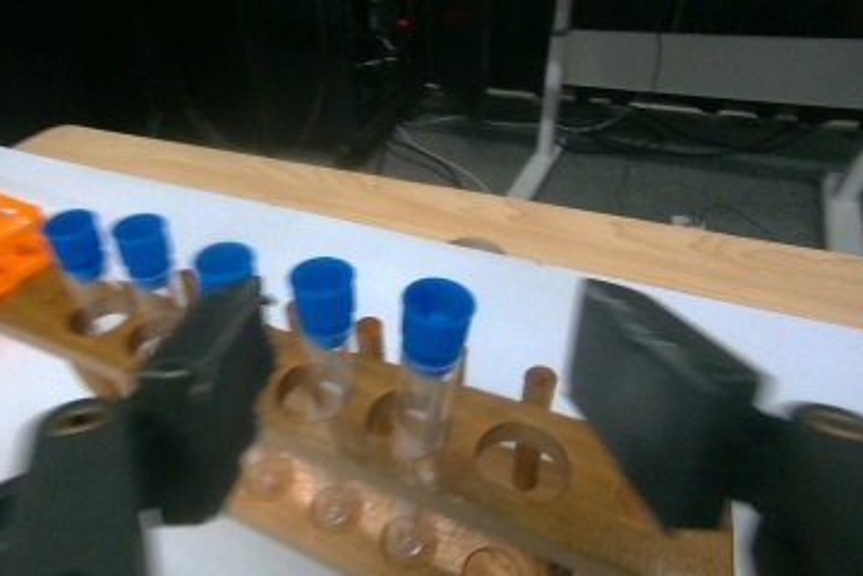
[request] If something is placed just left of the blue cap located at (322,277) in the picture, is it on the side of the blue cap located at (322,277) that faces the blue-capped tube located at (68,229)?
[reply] yes
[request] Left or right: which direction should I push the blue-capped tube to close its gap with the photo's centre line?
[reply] right
